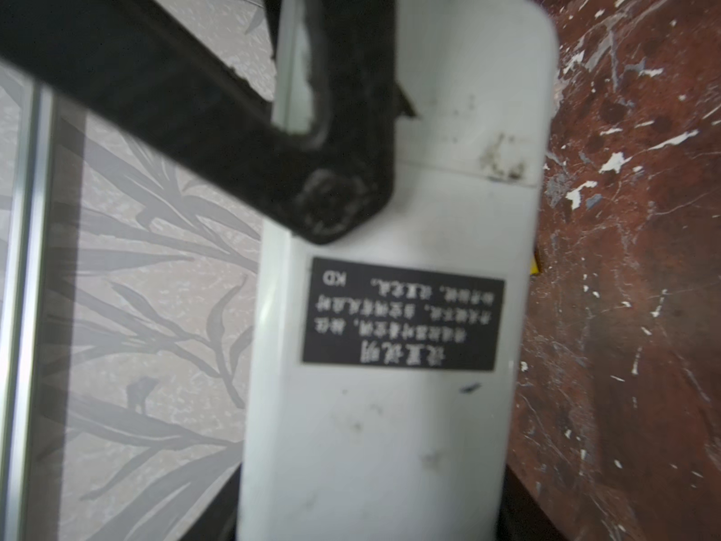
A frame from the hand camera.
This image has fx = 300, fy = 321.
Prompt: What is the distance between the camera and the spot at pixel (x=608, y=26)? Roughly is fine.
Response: Approximately 16 centimetres.

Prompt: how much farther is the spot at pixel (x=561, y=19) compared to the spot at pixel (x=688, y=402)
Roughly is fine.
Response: Approximately 5 centimetres.

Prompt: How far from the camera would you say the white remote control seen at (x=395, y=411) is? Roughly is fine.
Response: Approximately 5 centimetres.

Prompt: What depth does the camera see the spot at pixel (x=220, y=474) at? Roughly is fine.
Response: Approximately 51 centimetres.

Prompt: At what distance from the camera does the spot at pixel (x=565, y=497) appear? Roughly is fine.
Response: Approximately 18 centimetres.

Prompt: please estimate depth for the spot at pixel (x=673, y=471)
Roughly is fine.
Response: Approximately 14 centimetres.

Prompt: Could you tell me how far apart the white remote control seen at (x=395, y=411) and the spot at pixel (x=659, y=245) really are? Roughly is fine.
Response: Approximately 17 centimetres.

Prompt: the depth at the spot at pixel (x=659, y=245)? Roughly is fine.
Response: Approximately 14 centimetres.

